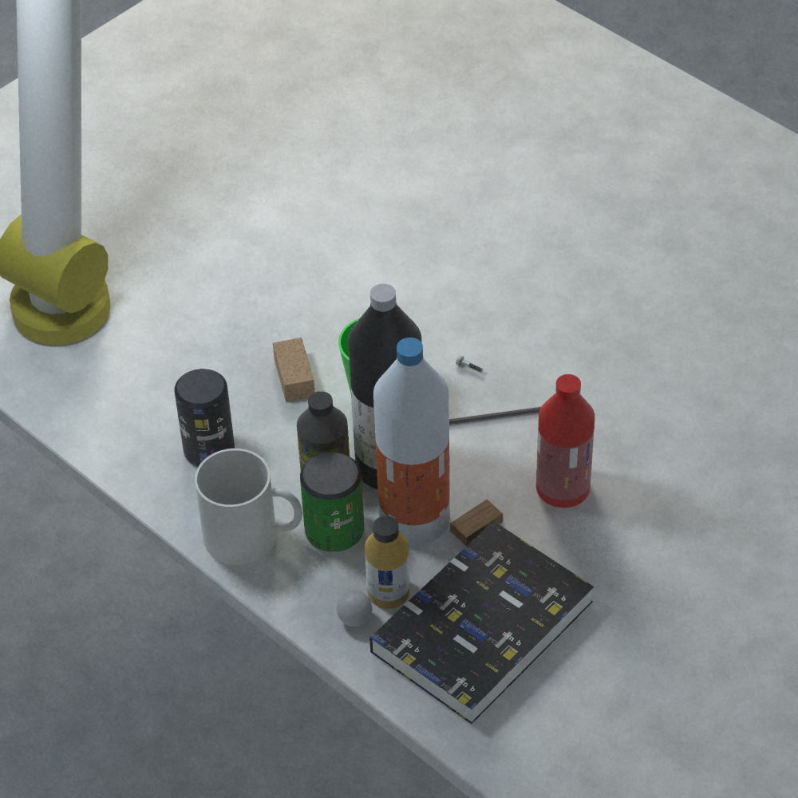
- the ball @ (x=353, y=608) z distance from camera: 2.56 meters
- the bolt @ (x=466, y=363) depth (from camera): 2.85 meters
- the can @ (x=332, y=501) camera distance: 2.58 meters
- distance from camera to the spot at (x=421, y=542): 2.66 meters
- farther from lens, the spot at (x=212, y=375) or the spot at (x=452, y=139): the spot at (x=452, y=139)
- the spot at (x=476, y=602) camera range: 2.57 meters
